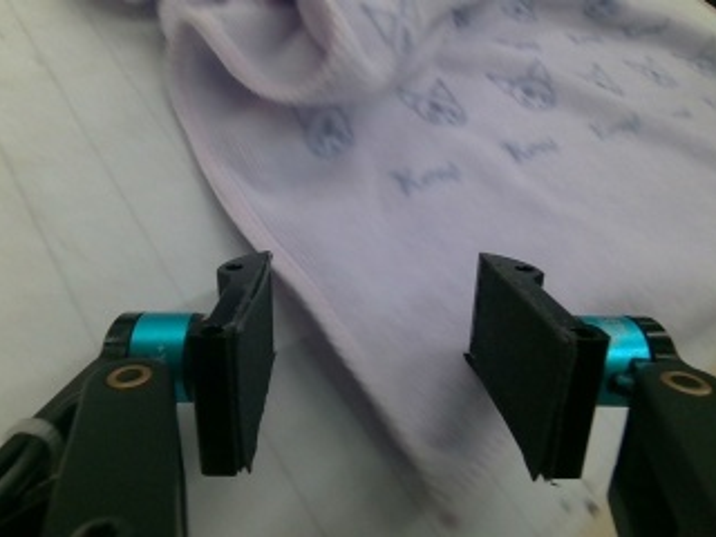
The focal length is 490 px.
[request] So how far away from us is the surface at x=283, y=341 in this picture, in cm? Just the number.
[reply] 11.1
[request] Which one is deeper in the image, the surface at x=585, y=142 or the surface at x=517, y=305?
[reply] surface at x=585, y=142
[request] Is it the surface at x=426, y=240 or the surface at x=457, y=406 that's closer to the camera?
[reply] surface at x=457, y=406
